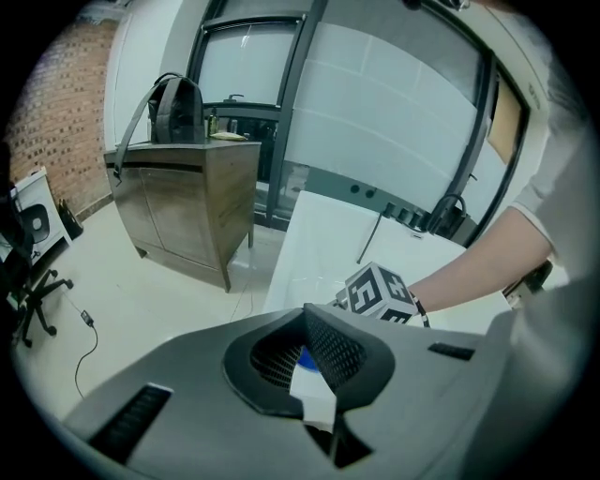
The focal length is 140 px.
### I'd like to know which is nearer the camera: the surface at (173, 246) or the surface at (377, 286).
The surface at (377, 286)

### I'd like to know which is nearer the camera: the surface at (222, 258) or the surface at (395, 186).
The surface at (222, 258)

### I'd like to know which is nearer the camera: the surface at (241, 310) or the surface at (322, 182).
The surface at (241, 310)

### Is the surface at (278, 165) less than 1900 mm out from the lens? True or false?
True

